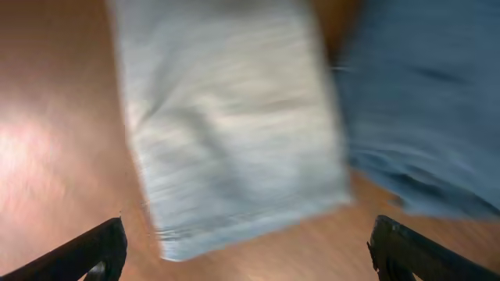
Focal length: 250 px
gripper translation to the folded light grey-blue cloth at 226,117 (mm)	left 18 / up 2 / forward 115
